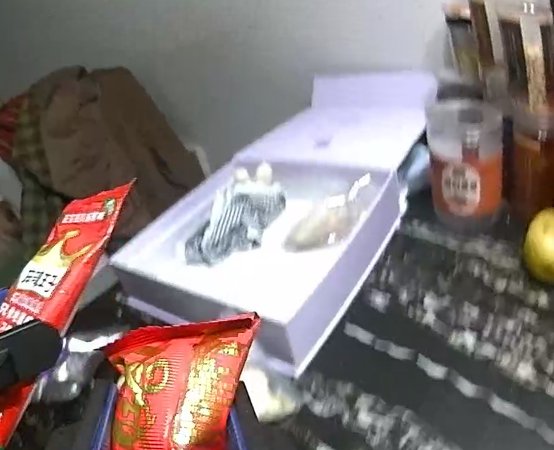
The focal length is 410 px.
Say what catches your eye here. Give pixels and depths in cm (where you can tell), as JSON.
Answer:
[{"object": "clear bag", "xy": [326, 221]}, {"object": "black marble table", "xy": [446, 362], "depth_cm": 28.1}]

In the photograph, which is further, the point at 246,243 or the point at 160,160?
the point at 160,160

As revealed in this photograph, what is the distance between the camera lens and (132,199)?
3.015 ft

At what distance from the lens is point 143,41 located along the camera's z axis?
3.089 ft

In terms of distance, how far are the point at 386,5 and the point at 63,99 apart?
2.322ft

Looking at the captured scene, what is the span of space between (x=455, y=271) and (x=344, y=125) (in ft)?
0.868

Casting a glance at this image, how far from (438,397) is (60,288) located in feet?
0.825

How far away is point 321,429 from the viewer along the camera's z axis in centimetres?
25.7

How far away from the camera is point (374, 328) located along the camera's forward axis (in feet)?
1.065

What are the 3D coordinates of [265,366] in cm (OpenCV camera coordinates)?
(-0.7, 11.0, 31.2)

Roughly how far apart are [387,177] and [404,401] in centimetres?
22.9

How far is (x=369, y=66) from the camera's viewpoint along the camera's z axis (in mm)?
631

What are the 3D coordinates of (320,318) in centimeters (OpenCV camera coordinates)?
(3.5, 7.1, 31.5)

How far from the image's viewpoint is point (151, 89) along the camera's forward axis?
105.2 centimetres

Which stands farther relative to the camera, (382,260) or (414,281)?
(382,260)

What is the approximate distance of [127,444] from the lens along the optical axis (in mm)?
87

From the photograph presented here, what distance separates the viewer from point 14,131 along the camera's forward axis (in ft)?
2.557

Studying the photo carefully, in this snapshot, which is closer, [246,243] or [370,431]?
[370,431]
